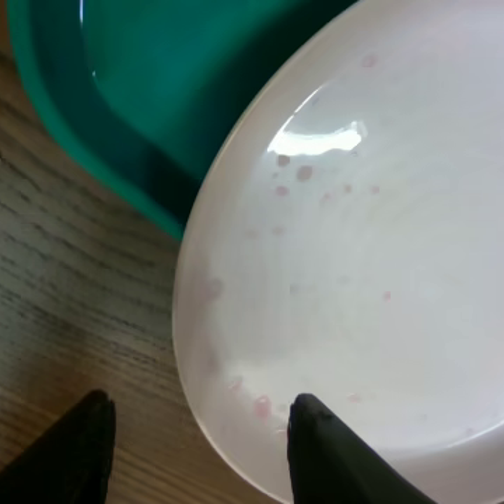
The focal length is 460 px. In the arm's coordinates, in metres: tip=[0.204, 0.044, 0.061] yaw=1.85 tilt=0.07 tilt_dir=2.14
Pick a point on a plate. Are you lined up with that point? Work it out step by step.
Plate: pixel (413, 275)
Spot straight below the gripper: (191, 325)
Gap right in the image ~ 0.075 m
Gap up in the image ~ 0.001 m
Image right, in the arm's axes = (cos(yaw), sin(yaw)) = (cos(1.85), sin(1.85)) = (-0.276, 0.961)
Image up, in the arm's axes = (-sin(yaw), cos(yaw)) = (-0.961, -0.276)
Move = gap right * image right + gap up * image up = 0.075 * (-0.276, 0.961) + 0.001 * (-0.961, -0.276) = (-0.022, 0.072) m
Target = tip + move = (0.204, 0.044) + (-0.022, 0.072) = (0.182, 0.116) m
Length of the move = sqrt((-0.022)**2 + 0.072**2) = 0.075 m
Lined up (within 0.02 m)? 0.075 >= 0.02, so no
